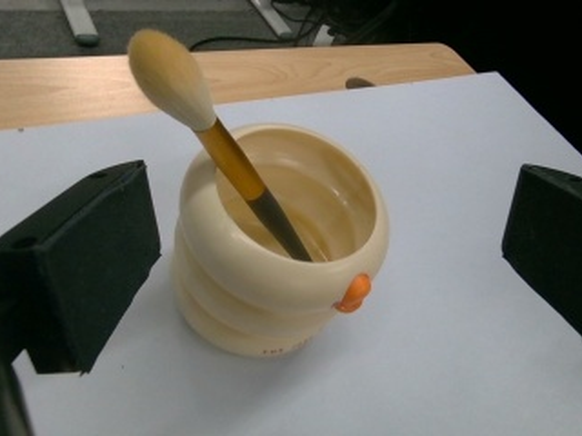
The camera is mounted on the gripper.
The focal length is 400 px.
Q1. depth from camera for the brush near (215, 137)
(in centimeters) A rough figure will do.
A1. The depth is 15 centimeters.

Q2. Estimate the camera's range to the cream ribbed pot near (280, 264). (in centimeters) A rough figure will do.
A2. Looks like 16 centimeters.

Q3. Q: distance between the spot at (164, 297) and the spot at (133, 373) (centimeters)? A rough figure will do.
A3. 4 centimeters

